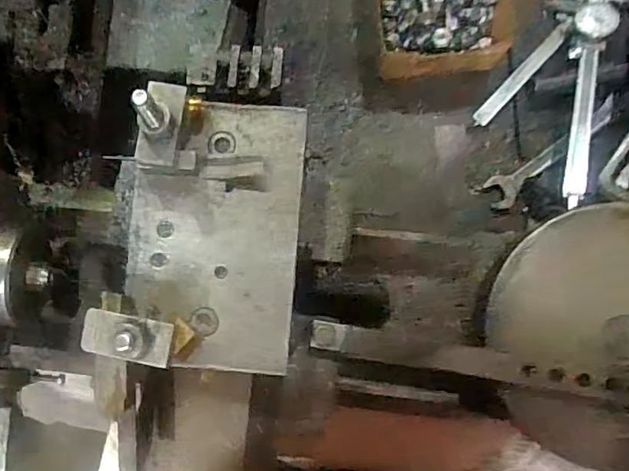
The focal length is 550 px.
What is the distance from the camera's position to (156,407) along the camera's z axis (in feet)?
1.23

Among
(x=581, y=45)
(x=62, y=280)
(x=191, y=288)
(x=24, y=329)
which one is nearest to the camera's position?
(x=191, y=288)

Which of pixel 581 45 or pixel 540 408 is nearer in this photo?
pixel 540 408

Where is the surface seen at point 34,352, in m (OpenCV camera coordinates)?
(-0.229, 0.096, 0.412)

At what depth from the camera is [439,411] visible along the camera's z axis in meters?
0.44

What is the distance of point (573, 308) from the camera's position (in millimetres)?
429

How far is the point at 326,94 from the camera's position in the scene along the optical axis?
57.4 centimetres

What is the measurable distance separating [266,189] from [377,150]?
0.24 m

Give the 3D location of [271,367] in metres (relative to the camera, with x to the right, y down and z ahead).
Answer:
(-0.029, 0.085, 0.347)

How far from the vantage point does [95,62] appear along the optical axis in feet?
1.88

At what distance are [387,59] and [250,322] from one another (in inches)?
12.33

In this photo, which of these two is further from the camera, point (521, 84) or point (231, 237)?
point (521, 84)

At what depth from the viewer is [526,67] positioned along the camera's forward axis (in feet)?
1.88

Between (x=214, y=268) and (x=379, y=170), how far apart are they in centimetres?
27.0

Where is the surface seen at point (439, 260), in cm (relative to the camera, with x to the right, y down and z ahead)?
(9.8, 2.2, 46.6)

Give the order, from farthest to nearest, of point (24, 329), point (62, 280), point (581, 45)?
point (581, 45), point (62, 280), point (24, 329)

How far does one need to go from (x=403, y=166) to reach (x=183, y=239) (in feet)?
0.95

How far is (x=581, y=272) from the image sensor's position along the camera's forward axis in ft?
1.40

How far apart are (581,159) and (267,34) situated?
326mm

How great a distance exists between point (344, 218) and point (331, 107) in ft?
0.64

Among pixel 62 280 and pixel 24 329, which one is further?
pixel 62 280

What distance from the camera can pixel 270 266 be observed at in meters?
0.36

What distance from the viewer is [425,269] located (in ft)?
1.55
